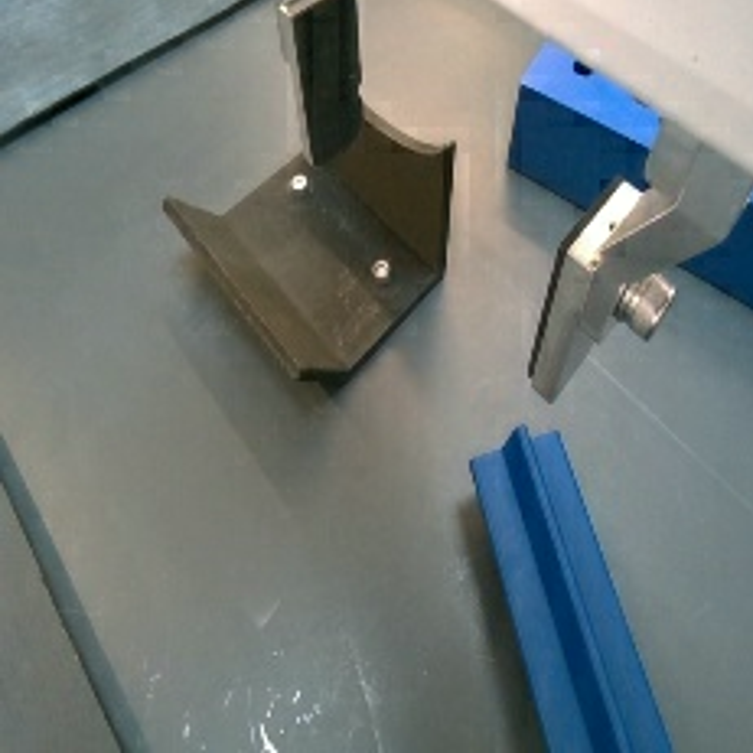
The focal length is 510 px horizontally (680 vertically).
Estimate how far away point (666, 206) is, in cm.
9.4
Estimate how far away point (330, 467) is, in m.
0.251
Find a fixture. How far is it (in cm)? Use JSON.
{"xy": [334, 249], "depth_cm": 30.3}
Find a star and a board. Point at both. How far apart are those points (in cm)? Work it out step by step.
Star: pixel (572, 588), depth ≈ 18.8 cm
Board: pixel (611, 135), depth ≈ 28.9 cm
Offset across the image ≈ 16.6 cm
Depth offset = 28.9 - 18.8 = 10.1 cm
Distance = sqrt(offset across the image^2 + depth offset^2) = sqrt(16.6^2 + 10.1^2) = 19.4 cm
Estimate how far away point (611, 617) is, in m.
0.195
